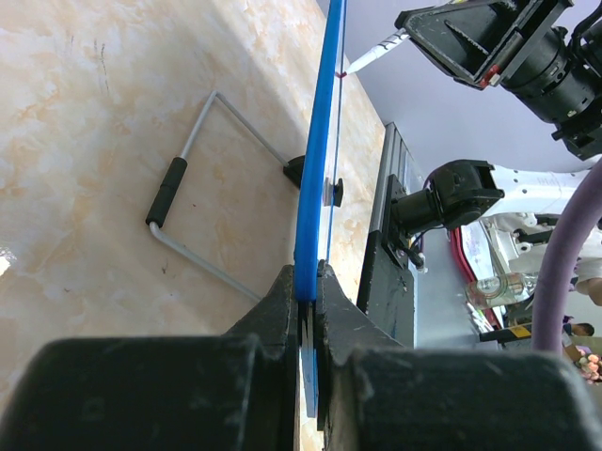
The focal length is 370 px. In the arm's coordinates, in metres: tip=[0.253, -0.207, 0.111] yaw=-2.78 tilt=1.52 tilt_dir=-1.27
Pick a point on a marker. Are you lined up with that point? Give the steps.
Marker: at (400, 37)
Where the gripper would land if lowered vertically: (162, 326)
Offset right in the picture ≈ 0.069 m
Offset up in the picture ≈ 0.242 m
Picture right, in the arm's axes = (cos(yaw), sin(yaw)) = (cos(-2.78), sin(-2.78)) = (-0.935, -0.354)
Picture up, in the arm's axes = (-sin(yaw), cos(yaw)) = (0.354, -0.935)
Move = offset right × picture right + offset up × picture up = 0.069 × (-0.935, -0.354) + 0.242 × (0.354, -0.935) = (0.021, -0.251) m
Goal = tip + move = (0.253, -0.207) + (0.021, -0.251) = (0.274, -0.458) m
Length of the move = √(0.021² + (-0.251)²) = 0.252 m
Lined up (within 0.02 m)? 0.252 ≥ 0.02, so no
